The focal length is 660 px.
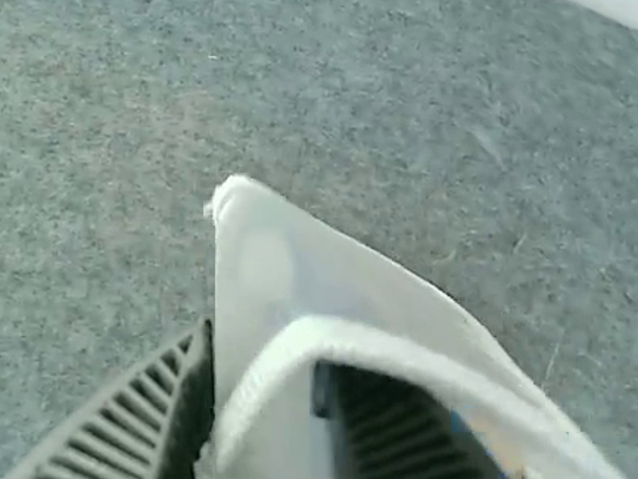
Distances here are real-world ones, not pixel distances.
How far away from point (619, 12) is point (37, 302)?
430 mm

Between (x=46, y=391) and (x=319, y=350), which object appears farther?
(x=46, y=391)

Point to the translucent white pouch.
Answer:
(301, 274)

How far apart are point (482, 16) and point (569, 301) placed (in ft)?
0.65

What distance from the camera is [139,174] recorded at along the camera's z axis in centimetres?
34.2

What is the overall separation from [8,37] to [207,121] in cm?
11.9

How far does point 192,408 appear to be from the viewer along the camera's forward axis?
115 mm

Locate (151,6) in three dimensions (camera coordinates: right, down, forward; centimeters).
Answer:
(-10.0, -13.7, 39.7)

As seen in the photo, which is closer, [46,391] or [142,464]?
[142,464]

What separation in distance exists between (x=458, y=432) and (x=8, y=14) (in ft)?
1.22

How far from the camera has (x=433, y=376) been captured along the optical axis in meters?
0.12

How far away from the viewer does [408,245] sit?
355mm

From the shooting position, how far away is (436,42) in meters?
0.43

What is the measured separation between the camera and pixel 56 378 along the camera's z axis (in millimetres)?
284

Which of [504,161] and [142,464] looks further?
[504,161]

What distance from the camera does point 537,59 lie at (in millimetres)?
442

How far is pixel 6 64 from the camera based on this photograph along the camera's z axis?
0.36 metres

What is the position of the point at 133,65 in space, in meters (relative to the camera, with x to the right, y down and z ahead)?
(-0.104, -0.097, 0.375)
